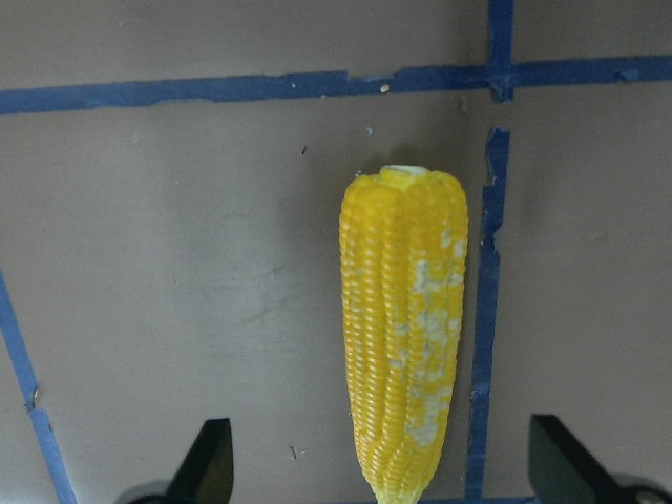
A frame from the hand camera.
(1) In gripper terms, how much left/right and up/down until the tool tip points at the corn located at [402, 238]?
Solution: Right by 1.1 centimetres, up by 6.1 centimetres.
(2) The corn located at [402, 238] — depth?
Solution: Roughly 18.1 centimetres.
